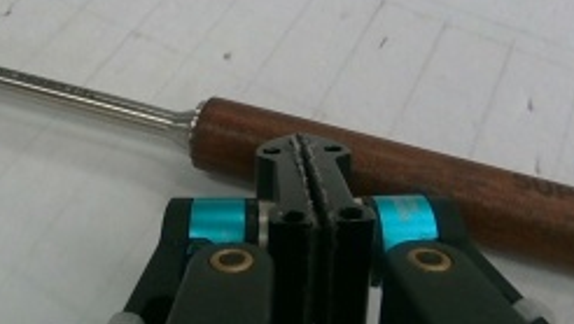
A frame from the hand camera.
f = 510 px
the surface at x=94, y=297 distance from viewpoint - 10 centimeters
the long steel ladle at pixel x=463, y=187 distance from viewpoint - 11 centimeters
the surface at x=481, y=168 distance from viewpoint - 11 centimeters
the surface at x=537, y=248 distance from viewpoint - 11 centimeters
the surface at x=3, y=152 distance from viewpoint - 12 centimeters
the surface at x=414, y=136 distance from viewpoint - 13 centimeters
